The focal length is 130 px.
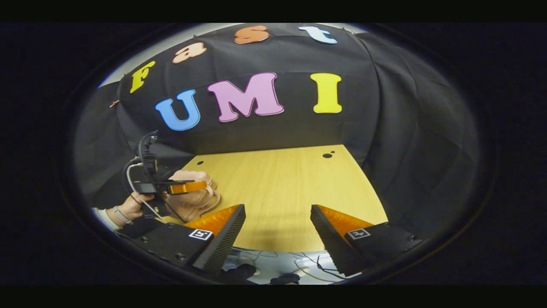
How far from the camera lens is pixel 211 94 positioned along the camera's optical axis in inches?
23.15

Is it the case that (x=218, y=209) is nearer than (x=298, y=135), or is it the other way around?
(x=218, y=209)

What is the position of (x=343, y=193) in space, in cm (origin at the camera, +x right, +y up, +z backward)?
(28.6, -13.4, -46.2)

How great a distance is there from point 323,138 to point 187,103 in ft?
3.15

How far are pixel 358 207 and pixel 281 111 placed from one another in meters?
0.67

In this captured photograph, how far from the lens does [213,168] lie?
79.6 centimetres

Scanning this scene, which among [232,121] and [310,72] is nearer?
[310,72]

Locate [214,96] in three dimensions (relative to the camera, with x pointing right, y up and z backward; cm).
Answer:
(-35.4, 46.1, -59.6)

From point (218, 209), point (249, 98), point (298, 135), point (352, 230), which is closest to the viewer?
point (352, 230)

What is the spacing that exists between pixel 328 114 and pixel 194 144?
98.7 centimetres

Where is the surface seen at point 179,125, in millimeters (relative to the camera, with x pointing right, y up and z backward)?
(-689, 321, -696)

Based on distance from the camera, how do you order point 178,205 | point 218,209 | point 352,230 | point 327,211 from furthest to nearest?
point 218,209 → point 178,205 → point 327,211 → point 352,230

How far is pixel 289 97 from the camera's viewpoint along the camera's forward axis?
615 millimetres

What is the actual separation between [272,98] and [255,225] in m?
0.69

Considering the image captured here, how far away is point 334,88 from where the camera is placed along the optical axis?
533 millimetres

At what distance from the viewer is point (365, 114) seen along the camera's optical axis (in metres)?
0.62

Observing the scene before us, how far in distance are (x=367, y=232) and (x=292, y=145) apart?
81.7 centimetres

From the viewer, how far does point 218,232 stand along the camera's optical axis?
8.3cm

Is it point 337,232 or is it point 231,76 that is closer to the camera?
point 337,232

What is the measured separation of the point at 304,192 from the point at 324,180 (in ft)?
0.38

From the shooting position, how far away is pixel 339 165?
620mm

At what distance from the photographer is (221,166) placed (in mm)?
810

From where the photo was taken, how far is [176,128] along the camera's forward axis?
2.269 feet
